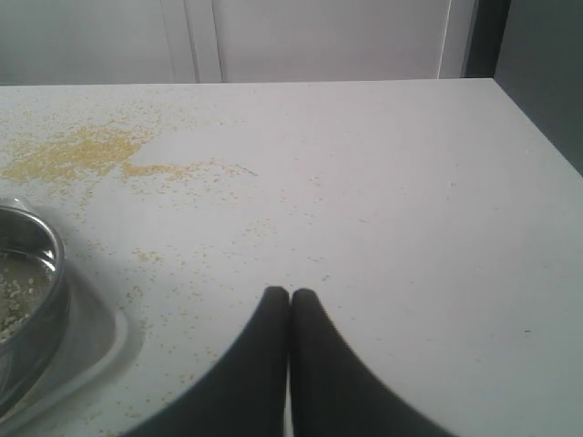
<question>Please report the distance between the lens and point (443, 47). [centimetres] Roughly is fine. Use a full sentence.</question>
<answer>The estimated depth of point (443, 47) from the camera is 87 centimetres.</answer>
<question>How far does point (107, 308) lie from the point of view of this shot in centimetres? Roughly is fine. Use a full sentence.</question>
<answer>The distance between the lens and point (107, 308) is 34 centimetres.</answer>
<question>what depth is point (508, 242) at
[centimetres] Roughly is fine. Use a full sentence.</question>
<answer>From the lens, point (508, 242) is about 38 centimetres away.</answer>
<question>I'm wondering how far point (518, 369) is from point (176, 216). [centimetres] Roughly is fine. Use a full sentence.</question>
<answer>Measured point to point, point (176, 216) and point (518, 369) are 30 centimetres apart.</answer>
